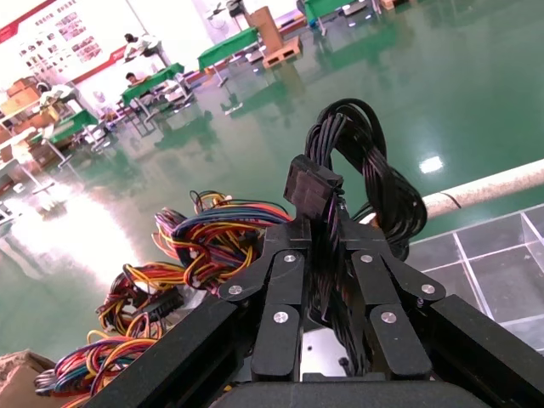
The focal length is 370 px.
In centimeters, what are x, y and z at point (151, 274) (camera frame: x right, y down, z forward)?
(-11.7, 6.9, 37.1)

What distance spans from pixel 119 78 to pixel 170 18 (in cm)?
128.6

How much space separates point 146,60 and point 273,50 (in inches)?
83.26

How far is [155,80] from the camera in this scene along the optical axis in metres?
5.96

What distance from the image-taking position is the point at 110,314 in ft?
1.29

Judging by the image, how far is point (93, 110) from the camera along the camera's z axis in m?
6.35

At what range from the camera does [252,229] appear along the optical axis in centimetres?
31.0

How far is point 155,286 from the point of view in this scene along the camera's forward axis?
0.37 meters

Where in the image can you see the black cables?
(366,161)

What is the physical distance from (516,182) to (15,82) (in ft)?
23.38

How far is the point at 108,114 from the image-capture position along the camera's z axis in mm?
6395

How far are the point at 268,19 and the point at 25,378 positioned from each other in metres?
5.49

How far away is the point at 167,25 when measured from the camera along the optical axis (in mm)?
5745

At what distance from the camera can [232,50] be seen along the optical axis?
554.3cm

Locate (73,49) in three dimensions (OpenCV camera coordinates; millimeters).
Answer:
(-3017, -2356, 5846)
